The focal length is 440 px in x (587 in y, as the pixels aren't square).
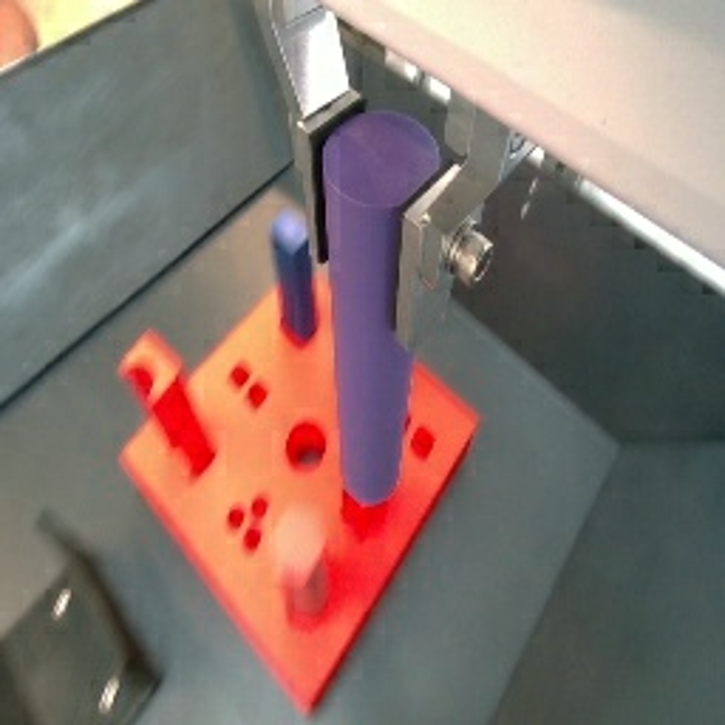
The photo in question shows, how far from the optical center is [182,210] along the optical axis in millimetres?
551

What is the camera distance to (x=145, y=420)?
0.458 metres

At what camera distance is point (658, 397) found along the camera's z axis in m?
0.405

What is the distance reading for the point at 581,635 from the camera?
35.0cm

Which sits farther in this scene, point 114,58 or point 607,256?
point 114,58

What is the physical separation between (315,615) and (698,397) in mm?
352

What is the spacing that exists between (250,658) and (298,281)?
242 mm

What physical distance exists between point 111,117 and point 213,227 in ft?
0.474

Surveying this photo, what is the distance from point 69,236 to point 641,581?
2.006 ft

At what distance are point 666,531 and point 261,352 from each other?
1.228 feet

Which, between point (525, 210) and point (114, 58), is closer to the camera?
point (525, 210)

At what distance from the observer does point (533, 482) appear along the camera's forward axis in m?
0.436

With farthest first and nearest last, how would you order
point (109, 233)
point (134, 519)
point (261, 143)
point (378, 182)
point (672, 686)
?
point (261, 143), point (109, 233), point (134, 519), point (672, 686), point (378, 182)

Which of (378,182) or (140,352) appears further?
(140,352)

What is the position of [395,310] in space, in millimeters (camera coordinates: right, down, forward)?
(13, -12, 139)

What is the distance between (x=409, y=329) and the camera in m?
0.129

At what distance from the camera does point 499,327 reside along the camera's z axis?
19.57 inches

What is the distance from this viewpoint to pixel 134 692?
34.9cm

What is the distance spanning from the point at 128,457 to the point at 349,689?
241 mm

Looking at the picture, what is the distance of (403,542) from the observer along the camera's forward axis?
1.184ft

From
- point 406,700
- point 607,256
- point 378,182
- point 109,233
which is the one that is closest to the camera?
point 378,182

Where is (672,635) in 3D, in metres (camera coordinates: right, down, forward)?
(0.226, 0.146, 0.311)

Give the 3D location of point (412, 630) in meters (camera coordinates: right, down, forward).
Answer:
(0.050, 0.173, 0.379)
